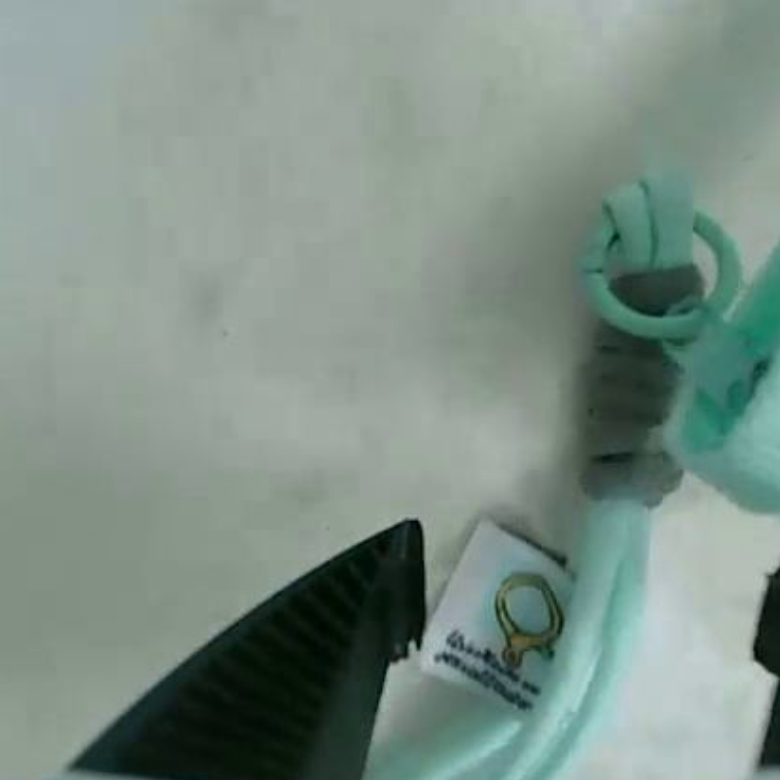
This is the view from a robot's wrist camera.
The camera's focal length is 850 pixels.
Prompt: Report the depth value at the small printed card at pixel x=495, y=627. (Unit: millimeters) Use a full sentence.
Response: The small printed card at pixel x=495, y=627 appears at a camera distance of 156 mm.

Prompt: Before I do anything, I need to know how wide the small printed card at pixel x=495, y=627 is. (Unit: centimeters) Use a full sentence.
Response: The width of the small printed card at pixel x=495, y=627 is 2.2 cm.

